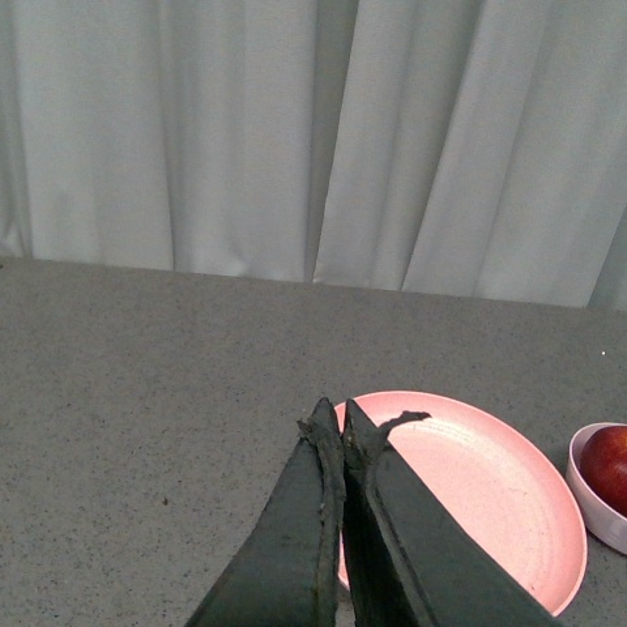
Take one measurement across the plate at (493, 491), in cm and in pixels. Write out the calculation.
Actual size ≈ 20.3 cm
Edge pixels: (403, 391), (585, 573)
Size in the image = sqrt((585 - 403)^2 + (573 - 391)^2) = 257 px
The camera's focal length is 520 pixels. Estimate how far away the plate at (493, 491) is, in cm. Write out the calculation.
Depth = focal length * actual size / size in the image = 520 * 20.3 / 257 = 41.1 cm
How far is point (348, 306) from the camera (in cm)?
69.2
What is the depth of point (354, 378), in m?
0.566
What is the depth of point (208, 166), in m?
0.664
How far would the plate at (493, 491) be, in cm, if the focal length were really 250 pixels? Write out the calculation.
Depth = focal length * actual size / size in the image = 250 * 20.3 / 257 = 19.7 cm
